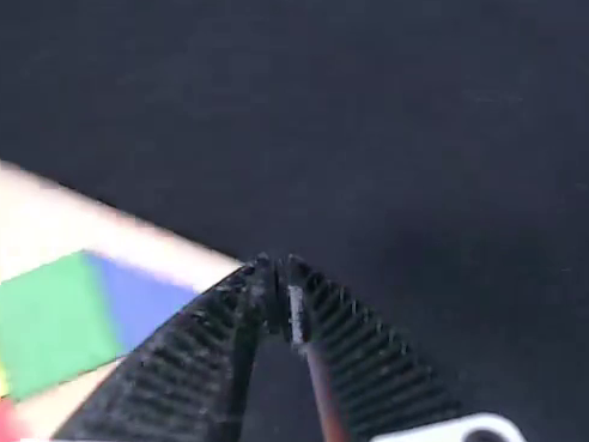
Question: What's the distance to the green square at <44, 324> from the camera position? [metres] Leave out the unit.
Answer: 0.176

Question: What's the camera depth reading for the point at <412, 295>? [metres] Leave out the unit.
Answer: 0.192

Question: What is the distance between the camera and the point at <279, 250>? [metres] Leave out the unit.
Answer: 0.187

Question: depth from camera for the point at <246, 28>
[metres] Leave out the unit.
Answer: 0.183

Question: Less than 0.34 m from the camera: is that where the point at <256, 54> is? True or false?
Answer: true

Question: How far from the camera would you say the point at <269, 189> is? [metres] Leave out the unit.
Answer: 0.186

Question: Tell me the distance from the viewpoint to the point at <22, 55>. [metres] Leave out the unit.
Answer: 0.176

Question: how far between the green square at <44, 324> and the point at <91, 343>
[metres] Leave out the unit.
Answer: 0.015

